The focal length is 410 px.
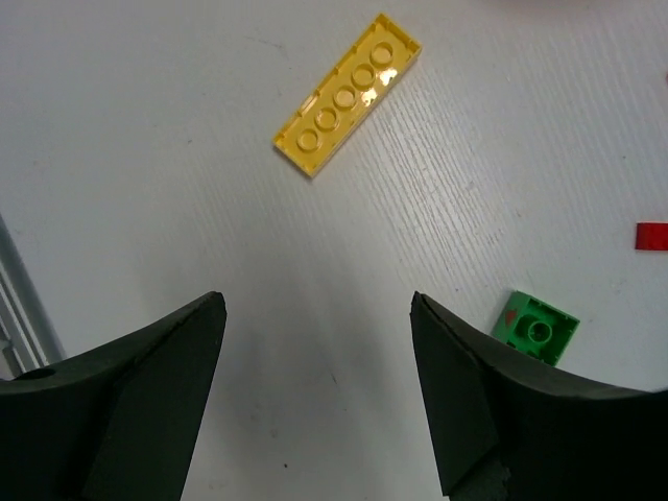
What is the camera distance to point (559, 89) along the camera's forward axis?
23.6cm

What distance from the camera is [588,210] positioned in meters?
0.24

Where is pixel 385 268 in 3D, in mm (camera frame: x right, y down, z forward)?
(31, 7, 250)

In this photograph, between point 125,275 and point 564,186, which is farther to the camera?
point 125,275

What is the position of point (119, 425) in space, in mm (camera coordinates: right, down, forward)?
(-41, 32, 76)

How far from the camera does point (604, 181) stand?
0.781 ft

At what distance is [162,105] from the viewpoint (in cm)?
25.2

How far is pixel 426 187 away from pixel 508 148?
53 millimetres

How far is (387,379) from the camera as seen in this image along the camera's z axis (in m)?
0.25

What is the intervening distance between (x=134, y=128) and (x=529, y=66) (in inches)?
9.55

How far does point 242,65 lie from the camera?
0.25 m

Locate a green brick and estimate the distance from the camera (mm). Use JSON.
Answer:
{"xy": [538, 327], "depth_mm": 230}

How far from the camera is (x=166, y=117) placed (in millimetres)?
253

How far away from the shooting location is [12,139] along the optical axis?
261 mm

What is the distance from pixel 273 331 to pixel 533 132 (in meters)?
0.20

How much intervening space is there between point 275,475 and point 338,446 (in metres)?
0.05

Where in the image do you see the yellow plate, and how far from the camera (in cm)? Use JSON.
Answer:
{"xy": [347, 94], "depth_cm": 23.7}
